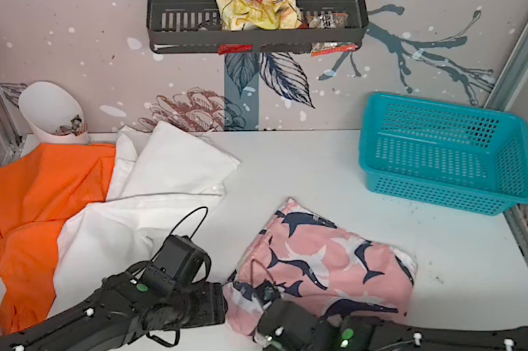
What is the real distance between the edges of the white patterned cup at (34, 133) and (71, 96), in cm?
12.1
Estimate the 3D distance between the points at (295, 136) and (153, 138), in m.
0.36
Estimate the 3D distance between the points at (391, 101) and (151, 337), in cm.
80.6
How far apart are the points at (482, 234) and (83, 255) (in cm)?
83.3
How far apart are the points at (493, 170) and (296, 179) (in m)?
0.46
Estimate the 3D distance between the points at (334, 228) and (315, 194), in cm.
9.8
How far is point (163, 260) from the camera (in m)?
0.69
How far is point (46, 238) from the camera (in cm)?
101.3
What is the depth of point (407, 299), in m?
0.93
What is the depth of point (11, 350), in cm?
47.2
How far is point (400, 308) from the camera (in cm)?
89.8
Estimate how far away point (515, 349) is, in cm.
47.8
